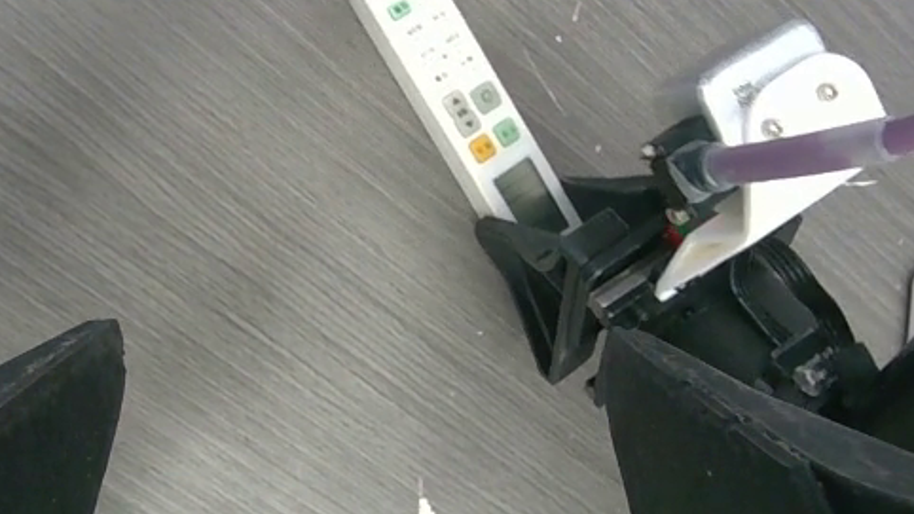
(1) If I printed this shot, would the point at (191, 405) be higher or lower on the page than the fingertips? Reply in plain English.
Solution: In the shot, the point at (191, 405) appears lower than the fingertips.
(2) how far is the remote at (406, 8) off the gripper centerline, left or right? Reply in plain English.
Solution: 17 mm to the right or so.
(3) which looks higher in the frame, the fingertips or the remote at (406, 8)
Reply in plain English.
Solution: The remote at (406, 8) is higher in the frame.
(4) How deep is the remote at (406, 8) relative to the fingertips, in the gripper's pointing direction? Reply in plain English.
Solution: 223 mm ahead.
